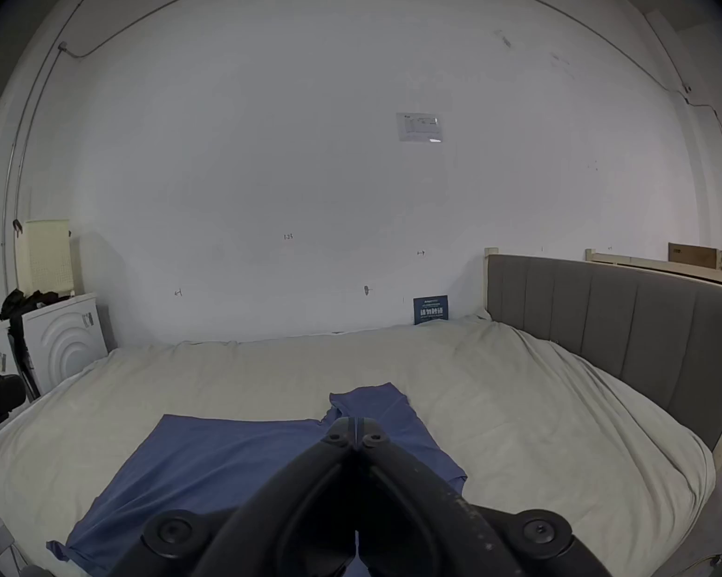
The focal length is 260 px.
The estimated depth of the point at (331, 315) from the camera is 48.6 inches.
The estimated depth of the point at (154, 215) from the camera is 43.3 inches.
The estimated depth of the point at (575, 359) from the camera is 21.3 inches.
